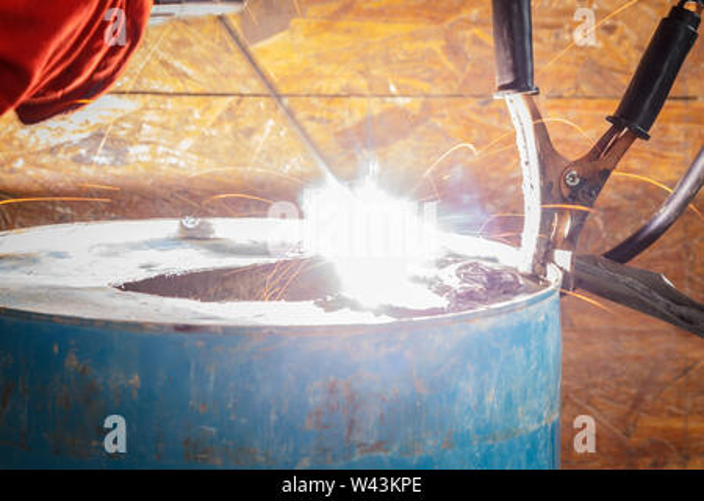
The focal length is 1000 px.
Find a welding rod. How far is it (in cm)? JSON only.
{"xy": [279, 99], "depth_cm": 69.8}
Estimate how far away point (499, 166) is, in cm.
71.7
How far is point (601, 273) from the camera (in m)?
0.507
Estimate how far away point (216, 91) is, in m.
0.698
